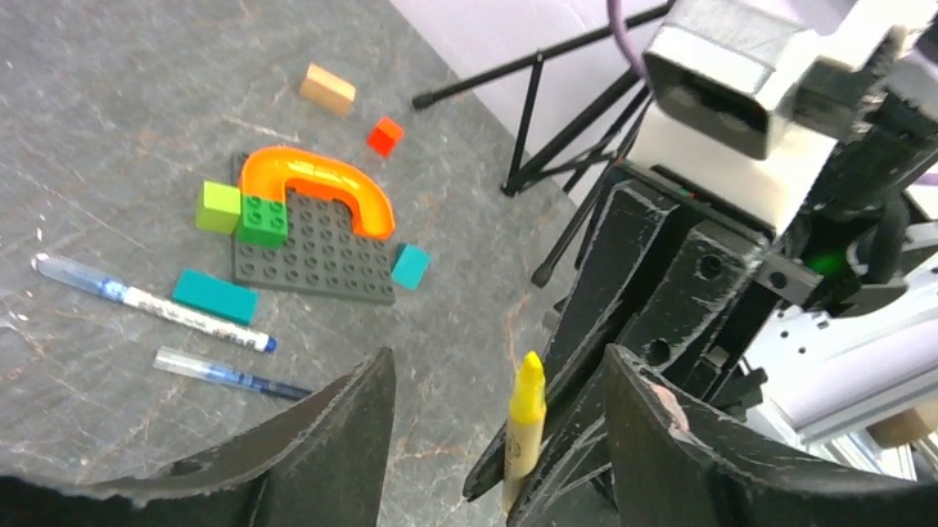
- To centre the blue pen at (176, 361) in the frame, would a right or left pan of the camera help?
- Left
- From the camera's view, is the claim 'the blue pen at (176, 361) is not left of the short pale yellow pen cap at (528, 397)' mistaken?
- Yes
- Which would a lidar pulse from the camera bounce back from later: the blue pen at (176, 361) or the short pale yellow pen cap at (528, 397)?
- The blue pen
